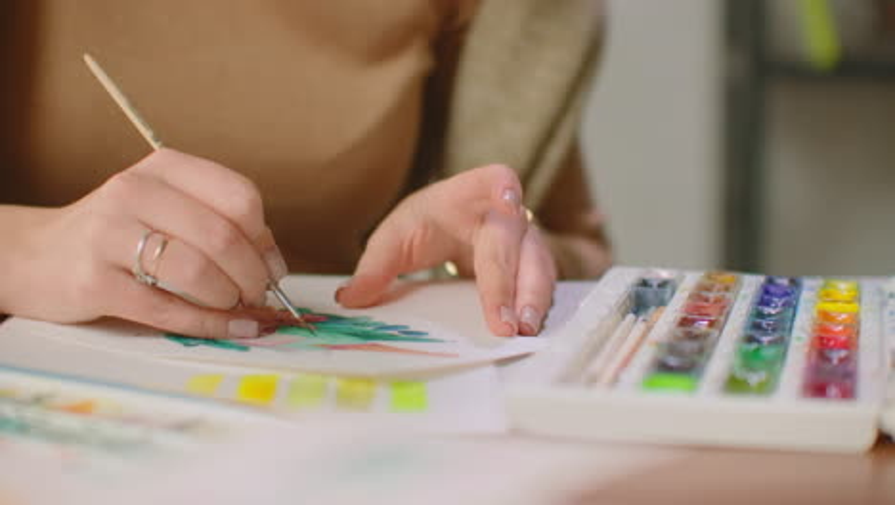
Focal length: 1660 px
Along the viewing direction, how far away is pixel (335, 375) in cm?
57.6
Which has more distance from the camera: pixel (329, 205) or the paintbrush at (157, 146)?
pixel (329, 205)
How far is pixel (4, 375) from me, looking through this camera in cm?
57.8
